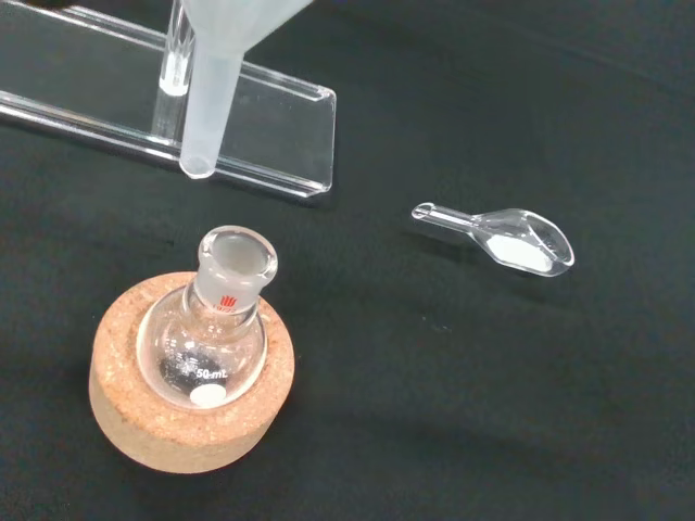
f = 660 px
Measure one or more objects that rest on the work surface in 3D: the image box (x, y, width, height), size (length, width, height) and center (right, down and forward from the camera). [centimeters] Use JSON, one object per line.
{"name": "glass weighing funnel", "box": [137, 226, 141, 183], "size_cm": [4.5, 3.8, 9.1], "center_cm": [-5.4, 3.1, 24.7]}

